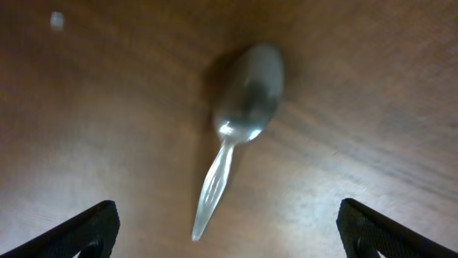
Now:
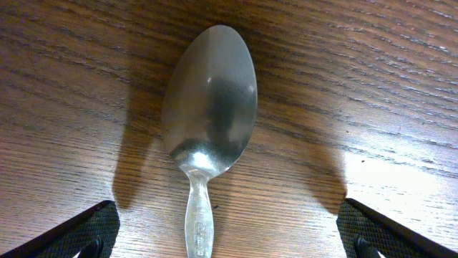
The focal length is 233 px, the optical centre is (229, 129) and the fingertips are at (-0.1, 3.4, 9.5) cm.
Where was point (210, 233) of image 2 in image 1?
[222, 187]
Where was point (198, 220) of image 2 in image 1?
[217, 175]
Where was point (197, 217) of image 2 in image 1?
[217, 173]
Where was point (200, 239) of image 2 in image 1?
[213, 190]
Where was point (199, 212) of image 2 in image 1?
[220, 168]
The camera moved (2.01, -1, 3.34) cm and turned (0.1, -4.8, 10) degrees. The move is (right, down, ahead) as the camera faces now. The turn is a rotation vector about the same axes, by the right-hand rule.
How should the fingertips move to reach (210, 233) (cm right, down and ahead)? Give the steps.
In image 1: (222, 187)
Lens distortion: small
With the camera's turn undone = (222, 187) rotated by (-0.1, 4.8, -10) degrees = (252, 186)
Shift in y = 186 - 233 = -47 px
Pixels from centre = 186 - 129 = 57 px
Depth = (focal length · move down - pixels from centre · move ahead) / shift = (233 · (-1) - 57 · 3.34) / (-47) = (-233 - 190.38) / (-47) = -423.38 / (-47) = 9.0 cm
Right of the camera = (x - centre x) · depth / focal length = (210 - 229) · 9.0 / 233 = -0.7 cm
Down from the camera = (y - centre y) · depth / focal length = (233 - 129) · 9.0 / 233 = 4.0 cm
Offset = (right, down, depth) - fingertips = (-0.7, 4.0, 9.0) - (-0.1, 3.4, 9.5) = (-0.6, 0.6, -0.5) cm
Is that point where the fingertips would close? yes
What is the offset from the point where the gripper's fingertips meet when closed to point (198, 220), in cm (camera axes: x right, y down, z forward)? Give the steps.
In image 1: (217, 175)
Lens distortion: small
With the camera's turn undone = (217, 175) rotated by (-0.1, 4.8, -10) degrees = (245, 175)
Shift in x = 245 - 198 = 47 px
Pixels from centre = 245 - 229 = 16 px
Depth = (focal length · move right - pixels from centre · move ahead) / shift = (233 · 2.01 - 16 · 3.34) / 47 = (468.33 - 53.44) / 47 = 414.89 / 47 = 8.8 cm
Right of the camera = (x - centre x) · depth / focal length = (198 - 229) · 8.8 / 233 = -1.2 cm
Down from the camera = (y - centre y) · depth / focal length = (220 - 129) · 8.8 / 233 = 3.4 cm
Offset = (right, down, depth) - fingertips = (-1.2, 3.4, 8.8) - (-0.1, 3.4, 9.5) = (-1.1, 0.0, -0.7) cm
Is that point where the fingertips would close? yes
